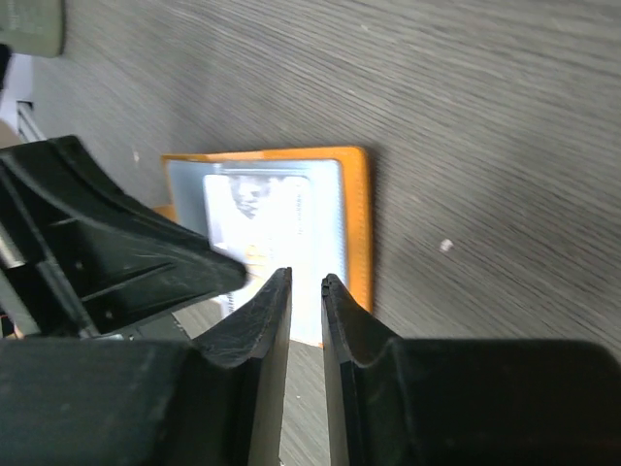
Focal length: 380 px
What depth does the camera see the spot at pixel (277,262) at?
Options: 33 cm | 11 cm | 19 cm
19 cm
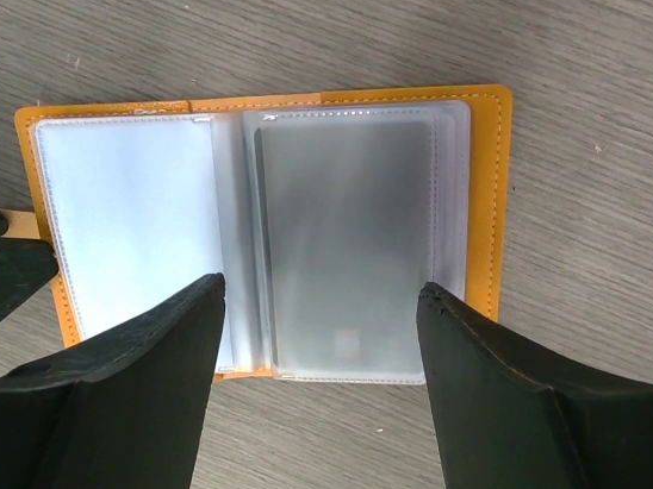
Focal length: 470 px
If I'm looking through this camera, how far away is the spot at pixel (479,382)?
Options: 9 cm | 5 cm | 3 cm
9 cm
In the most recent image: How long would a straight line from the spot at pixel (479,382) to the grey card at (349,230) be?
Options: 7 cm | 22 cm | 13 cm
7 cm
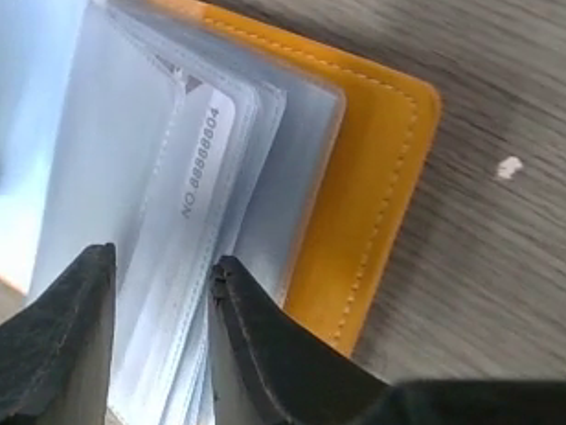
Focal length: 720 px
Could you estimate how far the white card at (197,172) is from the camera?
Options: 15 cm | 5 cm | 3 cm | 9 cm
15 cm
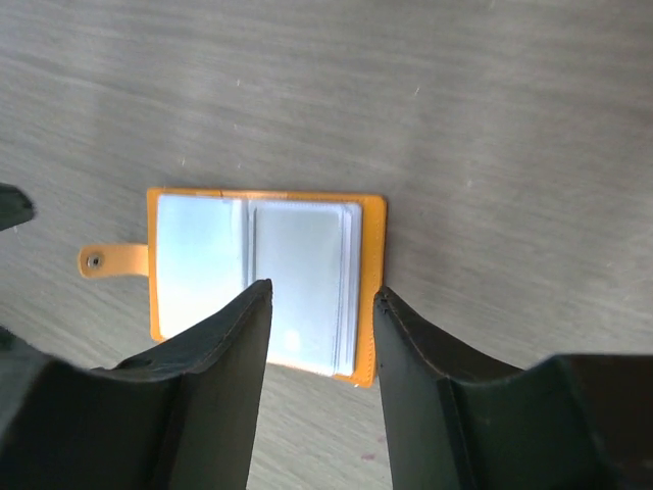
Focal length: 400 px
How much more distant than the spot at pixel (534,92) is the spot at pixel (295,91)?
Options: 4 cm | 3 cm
4 cm
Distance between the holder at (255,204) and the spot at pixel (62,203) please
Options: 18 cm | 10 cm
18 cm
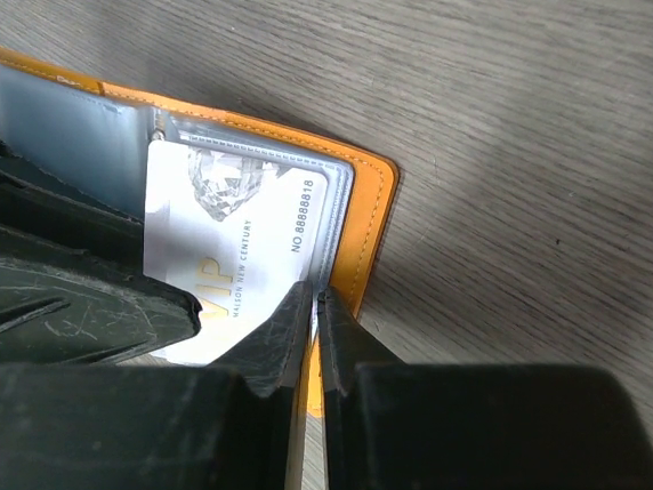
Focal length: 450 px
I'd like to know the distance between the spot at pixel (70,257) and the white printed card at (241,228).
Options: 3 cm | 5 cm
5 cm
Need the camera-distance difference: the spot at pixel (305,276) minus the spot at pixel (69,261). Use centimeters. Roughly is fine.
3 cm
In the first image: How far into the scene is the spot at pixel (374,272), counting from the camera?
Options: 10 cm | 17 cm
17 cm
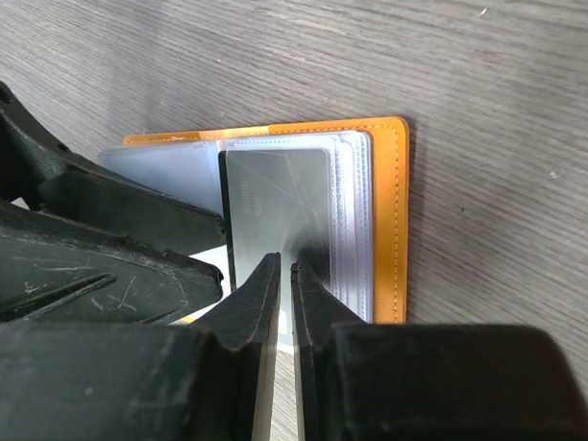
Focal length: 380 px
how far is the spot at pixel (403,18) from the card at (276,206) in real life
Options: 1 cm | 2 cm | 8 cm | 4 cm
8 cm
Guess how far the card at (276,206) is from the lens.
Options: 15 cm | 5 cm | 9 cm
15 cm
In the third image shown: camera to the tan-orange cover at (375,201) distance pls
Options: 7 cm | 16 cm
16 cm
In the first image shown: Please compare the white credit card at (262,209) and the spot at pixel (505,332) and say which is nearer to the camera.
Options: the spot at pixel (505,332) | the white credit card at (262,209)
the spot at pixel (505,332)
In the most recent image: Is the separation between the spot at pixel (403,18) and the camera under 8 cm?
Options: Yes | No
No
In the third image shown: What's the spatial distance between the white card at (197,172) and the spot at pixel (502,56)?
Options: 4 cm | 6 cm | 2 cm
6 cm
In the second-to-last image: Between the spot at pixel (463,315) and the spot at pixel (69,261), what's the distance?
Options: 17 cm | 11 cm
11 cm
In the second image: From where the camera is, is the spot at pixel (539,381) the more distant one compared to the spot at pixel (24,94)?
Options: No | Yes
No
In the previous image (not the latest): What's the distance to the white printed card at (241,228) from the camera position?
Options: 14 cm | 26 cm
14 cm
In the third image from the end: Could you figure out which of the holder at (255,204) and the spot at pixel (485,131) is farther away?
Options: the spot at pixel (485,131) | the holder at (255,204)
the holder at (255,204)
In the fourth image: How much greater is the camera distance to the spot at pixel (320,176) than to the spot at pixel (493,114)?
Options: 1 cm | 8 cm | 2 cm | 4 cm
4 cm
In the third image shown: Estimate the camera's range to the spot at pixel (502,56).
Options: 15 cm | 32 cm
15 cm
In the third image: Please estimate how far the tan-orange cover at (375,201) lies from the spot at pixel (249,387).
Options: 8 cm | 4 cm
8 cm
